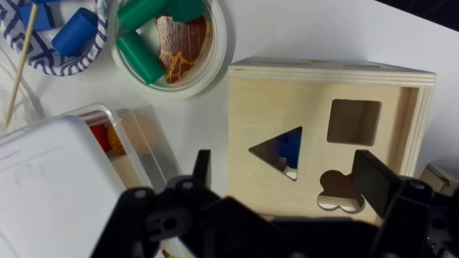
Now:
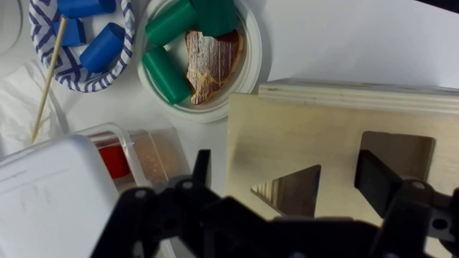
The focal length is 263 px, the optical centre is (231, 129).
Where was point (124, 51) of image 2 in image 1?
[98, 35]
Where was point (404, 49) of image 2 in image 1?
[341, 31]
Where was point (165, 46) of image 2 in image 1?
[137, 30]
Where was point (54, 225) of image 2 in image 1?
[51, 197]
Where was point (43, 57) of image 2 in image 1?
[13, 43]
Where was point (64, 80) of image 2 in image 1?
[38, 65]
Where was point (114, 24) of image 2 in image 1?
[85, 9]
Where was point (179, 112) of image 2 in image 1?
[155, 91]
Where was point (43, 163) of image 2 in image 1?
[38, 142]
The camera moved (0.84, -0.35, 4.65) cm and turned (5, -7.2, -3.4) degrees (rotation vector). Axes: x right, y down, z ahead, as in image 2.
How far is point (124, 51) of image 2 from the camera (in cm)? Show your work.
In image 1: (98, 35)
Lens distortion: small
Without the rotation = (98, 35) rotated by (-5, 7.2, 3.4) degrees = (145, 58)
Disparity in x = 145 − 124 = 21 px
Pixels from centre = 145 − 231 = -86 px
Depth = (focal length × move right − pixels from centre × move ahead) ÷ disparity = (263 × 0.84 − (-86) × 4.65) ÷ 21 = (220.92 − (-399.9)) ÷ 21 = 620.82 ÷ 21 = 29.6 cm
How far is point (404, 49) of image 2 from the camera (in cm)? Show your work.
In image 1: (341, 31)
Lens distortion: small
Without the rotation = (341, 31) rotated by (-5, 7.2, 3.4) degrees = (384, 59)
Disparity in x = 384 − 404 = -20 px
Pixels from centre = 384 − 231 = 153 px
Depth = (focal length × move right − pixels from centre × move ahead) ÷ disparity = (263 × 0.84 − 153 × 4.65) ÷ (-20) = (220.92 − 711.45) ÷ (-20) = -490.53 ÷ (-20) = 24.5 cm
